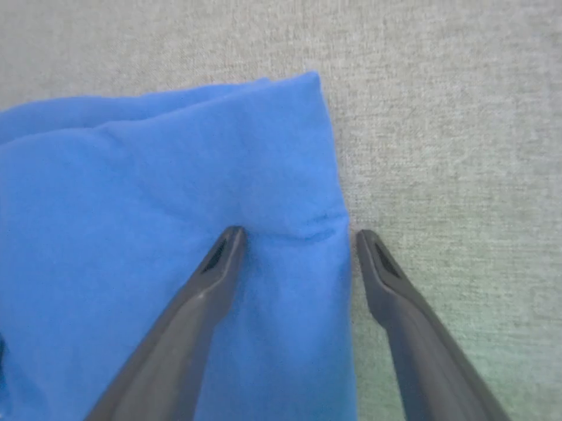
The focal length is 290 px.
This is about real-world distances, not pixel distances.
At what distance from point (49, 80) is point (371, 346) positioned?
0.676ft

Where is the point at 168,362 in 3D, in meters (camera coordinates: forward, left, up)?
(0.062, 0.024, -0.033)

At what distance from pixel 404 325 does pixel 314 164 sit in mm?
56

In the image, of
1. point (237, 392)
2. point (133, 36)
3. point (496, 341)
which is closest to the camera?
point (496, 341)

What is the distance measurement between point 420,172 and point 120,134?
11.5cm

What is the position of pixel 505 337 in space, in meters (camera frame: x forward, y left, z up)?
(0.080, -0.065, -0.037)

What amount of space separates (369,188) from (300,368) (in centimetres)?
6.4

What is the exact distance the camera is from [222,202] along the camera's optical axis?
11.0cm

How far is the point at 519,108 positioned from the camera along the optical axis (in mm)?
85

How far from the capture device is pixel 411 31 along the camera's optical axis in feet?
0.324

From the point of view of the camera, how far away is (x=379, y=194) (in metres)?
0.096

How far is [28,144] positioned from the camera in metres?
0.118

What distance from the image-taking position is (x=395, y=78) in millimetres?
98

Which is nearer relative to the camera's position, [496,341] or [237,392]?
[496,341]

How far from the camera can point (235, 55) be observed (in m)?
0.120

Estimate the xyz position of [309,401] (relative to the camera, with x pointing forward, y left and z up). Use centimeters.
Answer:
(9.4, -1.0, -6.3)

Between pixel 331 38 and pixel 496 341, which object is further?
pixel 331 38

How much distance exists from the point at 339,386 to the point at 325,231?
5.1 centimetres

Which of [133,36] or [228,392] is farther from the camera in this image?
[133,36]

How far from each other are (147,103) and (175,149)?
1.23 inches

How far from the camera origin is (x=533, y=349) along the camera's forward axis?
0.078m

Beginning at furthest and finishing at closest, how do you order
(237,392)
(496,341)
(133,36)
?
(133,36) > (237,392) > (496,341)

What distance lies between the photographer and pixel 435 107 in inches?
3.64
